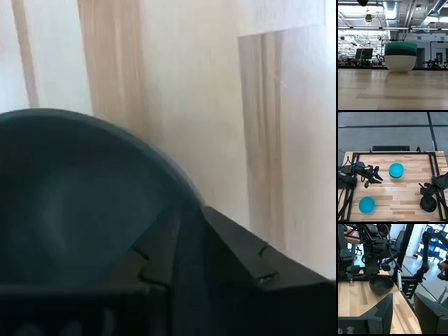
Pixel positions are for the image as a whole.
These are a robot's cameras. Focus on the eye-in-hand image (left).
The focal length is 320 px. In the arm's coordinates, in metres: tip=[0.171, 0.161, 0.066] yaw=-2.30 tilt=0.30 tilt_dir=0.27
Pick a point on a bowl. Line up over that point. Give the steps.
Bowl: pixel (40, 229)
Spot straight below the gripper: (209, 170)
Offset right in the image ≈ -0.091 m
Offset up in the image ≈ -0.032 m
Image right, in the arm's axes = (cos(yaw), sin(yaw)) = (cos(-2.30), sin(-2.30)) = (-0.666, -0.746)
Image up, in the arm's axes = (-sin(yaw), cos(yaw)) = (0.746, -0.666)
Move = offset right × image right + offset up × image up = -0.091 × (-0.666, -0.746) + (-0.032) × (0.746, -0.666) = (0.037, 0.089) m
Goal = tip + move = (0.171, 0.161) + (0.037, 0.089) = (0.208, 0.250) m
Distance to move = √(0.037² + 0.089²) = 0.096 m
Lined up already (within 0.02 m)? 0.096 ≥ 0.02, so no
